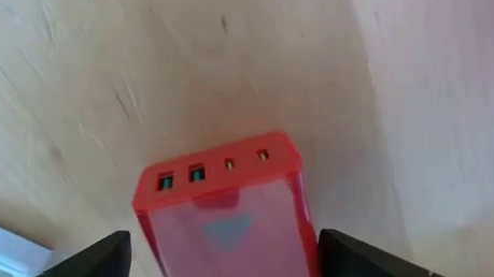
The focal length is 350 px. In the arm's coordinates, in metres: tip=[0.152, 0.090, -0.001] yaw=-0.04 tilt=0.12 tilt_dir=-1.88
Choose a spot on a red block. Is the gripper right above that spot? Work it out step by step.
Red block: at (225, 218)
Going straight down, the gripper lands at: (230, 245)
Offset right in the picture ~ -0.003 m
Offset up in the picture ~ 0.018 m
Picture right, in the arm's axes = (cos(yaw), sin(yaw)) = (cos(-0.04), sin(-0.04)) = (0.999, -0.040)
Picture up, in the arm's axes = (-sin(yaw), cos(yaw)) = (0.040, 0.999)
Move = offset right * picture right + offset up * picture up = -0.003 * (0.999, -0.040) + 0.018 * (0.040, 0.999) = (-0.002, 0.018) m
Target = tip + move = (0.152, 0.090) + (-0.002, 0.018) = (0.150, 0.108) m
Distance to move = sqrt((-0.002)**2 + 0.018**2) = 0.018 m
Lined up (within 0.02 m)? 0.018 < 0.02, so yes
